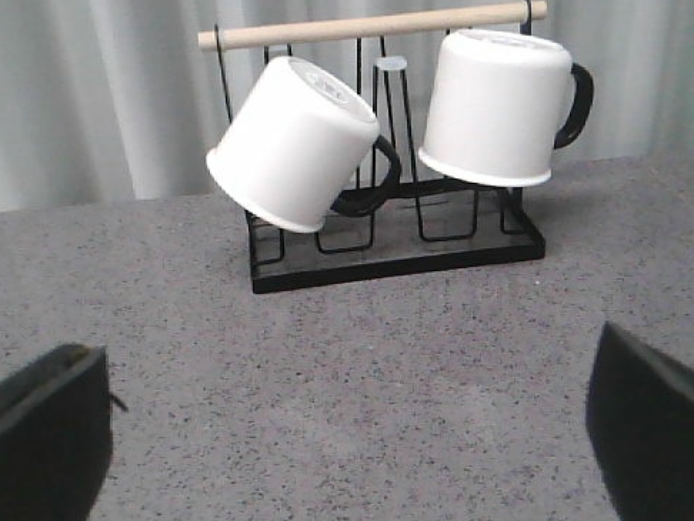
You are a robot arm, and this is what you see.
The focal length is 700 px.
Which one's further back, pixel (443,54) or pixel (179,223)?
Pixel (179,223)

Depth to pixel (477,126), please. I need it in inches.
Roughly 17.8 inches

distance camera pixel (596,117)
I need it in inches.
Roughly 27.6 inches

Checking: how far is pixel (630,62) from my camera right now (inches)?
Roughly 26.3 inches

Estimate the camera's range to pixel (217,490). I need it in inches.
Roughly 14.9 inches

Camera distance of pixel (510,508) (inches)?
Roughly 13.9 inches

